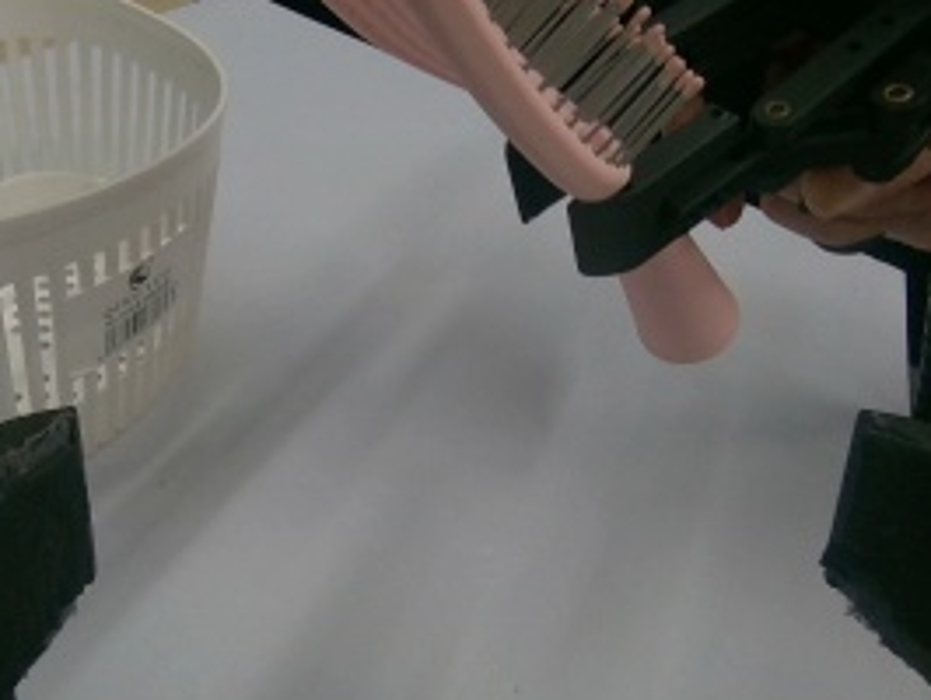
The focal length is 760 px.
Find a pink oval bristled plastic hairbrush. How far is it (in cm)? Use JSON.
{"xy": [533, 33], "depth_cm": 11.9}
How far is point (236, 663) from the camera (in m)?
0.211
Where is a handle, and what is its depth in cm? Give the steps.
Location: (684, 306)
Edge pixels: (641, 334), (720, 281)
Size in pixels = sqrt((720 - 641)^2 + (334 - 281)^2) = 95 px
Real size ≈ 2.6 cm
Depth = focal length * real size / size in pixels = 760 * 2.6 / 95 = 20.8 cm
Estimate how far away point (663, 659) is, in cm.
24.3
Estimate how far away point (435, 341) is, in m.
0.332
